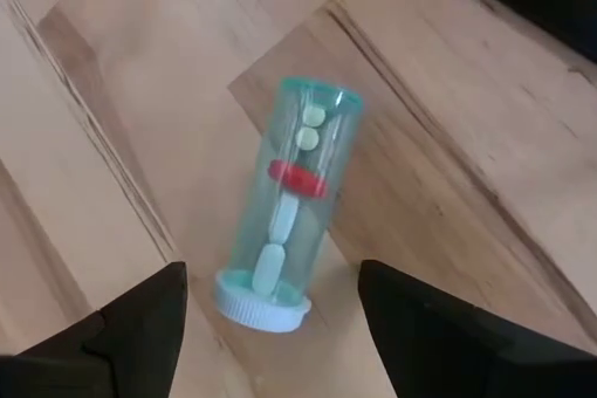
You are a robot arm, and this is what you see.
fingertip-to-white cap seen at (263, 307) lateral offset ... left by 0.5 cm
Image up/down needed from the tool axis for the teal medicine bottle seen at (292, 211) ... up
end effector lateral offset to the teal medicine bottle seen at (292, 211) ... right by 0.2 cm
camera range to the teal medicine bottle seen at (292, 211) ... 10.1 cm
